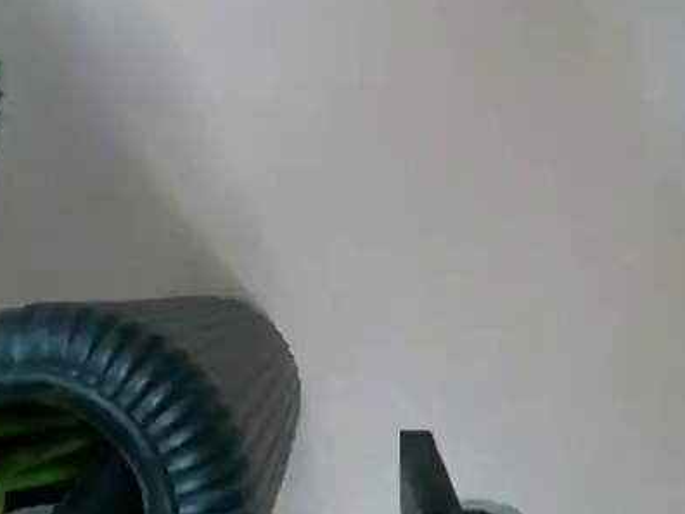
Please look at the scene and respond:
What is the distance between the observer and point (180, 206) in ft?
1.099

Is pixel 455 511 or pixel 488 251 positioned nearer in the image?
pixel 455 511

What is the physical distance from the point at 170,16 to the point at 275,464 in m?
0.240

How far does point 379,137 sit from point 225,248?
99 mm

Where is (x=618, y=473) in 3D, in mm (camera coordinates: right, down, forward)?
(145, 113, 366)

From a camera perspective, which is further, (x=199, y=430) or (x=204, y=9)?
(x=204, y=9)

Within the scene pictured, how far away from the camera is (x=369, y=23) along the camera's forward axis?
351 mm

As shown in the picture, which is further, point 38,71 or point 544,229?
point 544,229

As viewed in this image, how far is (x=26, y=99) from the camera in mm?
325

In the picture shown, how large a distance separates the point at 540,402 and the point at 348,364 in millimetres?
104

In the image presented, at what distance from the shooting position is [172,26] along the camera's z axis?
1.103ft

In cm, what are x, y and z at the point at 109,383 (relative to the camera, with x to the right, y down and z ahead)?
(-4.8, 2.6, 13.7)

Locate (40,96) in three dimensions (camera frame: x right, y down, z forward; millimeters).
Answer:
(-152, -81, 326)

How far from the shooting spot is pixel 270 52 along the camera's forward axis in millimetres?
343

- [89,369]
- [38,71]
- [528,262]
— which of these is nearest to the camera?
[89,369]

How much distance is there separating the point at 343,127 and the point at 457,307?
11.1cm

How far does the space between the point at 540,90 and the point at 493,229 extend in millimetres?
80

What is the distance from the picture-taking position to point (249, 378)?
0.200m

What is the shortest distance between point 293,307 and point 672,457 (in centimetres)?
21.8

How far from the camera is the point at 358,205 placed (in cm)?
34.8

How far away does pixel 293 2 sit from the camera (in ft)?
1.133

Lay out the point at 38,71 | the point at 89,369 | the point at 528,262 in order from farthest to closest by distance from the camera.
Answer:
the point at 528,262
the point at 38,71
the point at 89,369

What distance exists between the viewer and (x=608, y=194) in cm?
36.8
